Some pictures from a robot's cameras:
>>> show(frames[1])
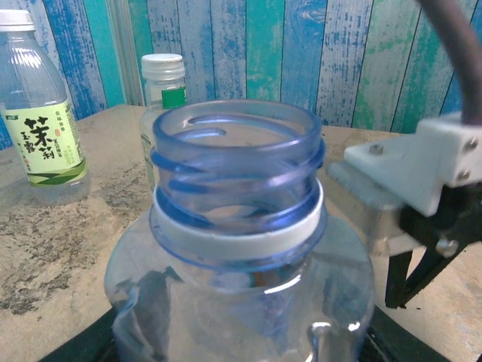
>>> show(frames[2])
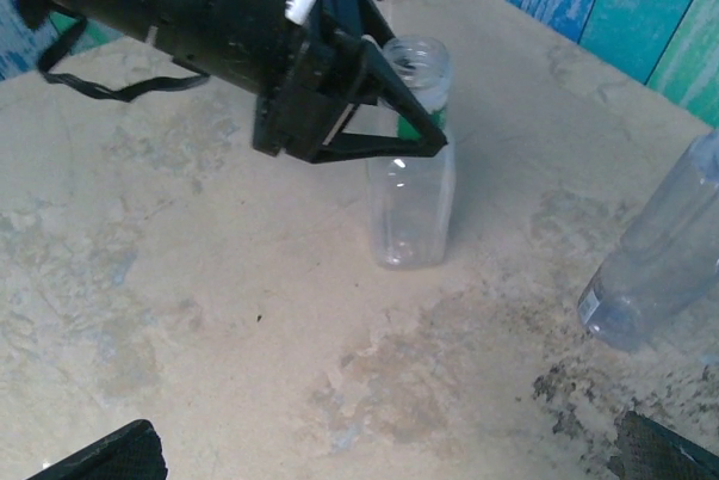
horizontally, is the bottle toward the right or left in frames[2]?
right
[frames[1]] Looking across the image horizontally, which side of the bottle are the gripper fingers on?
right
